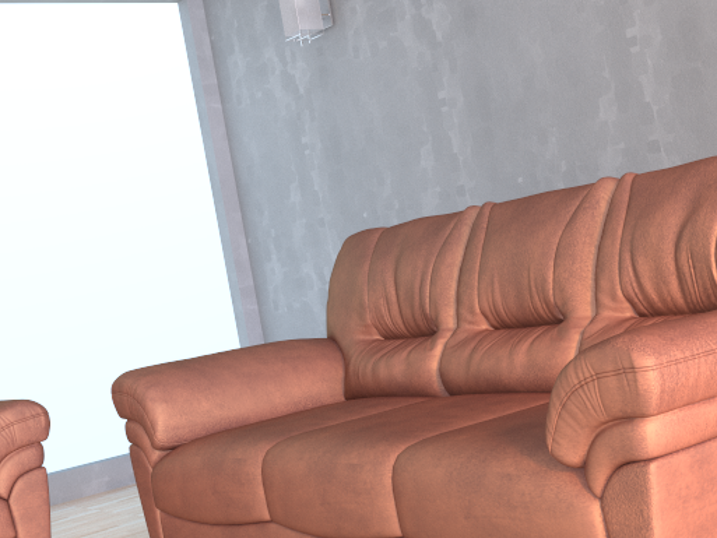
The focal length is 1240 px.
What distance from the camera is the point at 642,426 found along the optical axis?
6.72 ft

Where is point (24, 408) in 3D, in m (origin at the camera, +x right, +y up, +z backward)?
(-0.98, -0.41, -3.73)

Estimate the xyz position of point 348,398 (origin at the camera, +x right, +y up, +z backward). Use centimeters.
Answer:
(-3, -41, -389)

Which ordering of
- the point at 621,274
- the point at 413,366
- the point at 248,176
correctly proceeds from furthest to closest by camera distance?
the point at 248,176, the point at 413,366, the point at 621,274

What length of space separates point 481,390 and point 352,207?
249 centimetres

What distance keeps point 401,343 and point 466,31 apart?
65.2 inches

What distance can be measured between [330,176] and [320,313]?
0.69 meters

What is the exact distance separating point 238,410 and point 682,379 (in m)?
1.91

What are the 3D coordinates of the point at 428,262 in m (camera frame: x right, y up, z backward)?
(0.21, 0.02, -3.65)

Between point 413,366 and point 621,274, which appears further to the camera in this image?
point 413,366

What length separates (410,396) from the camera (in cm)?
358

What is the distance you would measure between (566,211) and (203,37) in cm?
367

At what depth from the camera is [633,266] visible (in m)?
2.95

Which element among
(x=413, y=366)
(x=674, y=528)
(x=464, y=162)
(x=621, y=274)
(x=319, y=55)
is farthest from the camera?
(x=319, y=55)

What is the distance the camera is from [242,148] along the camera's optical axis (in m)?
6.40

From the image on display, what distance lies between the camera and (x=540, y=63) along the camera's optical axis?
4.58 meters

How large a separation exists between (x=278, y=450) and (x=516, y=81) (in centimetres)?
214

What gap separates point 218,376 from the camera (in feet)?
12.3

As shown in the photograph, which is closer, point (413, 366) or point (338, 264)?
point (413, 366)

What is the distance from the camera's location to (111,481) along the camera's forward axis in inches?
235

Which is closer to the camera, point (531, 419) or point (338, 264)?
point (531, 419)

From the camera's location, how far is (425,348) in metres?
3.54

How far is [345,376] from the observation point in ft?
12.7
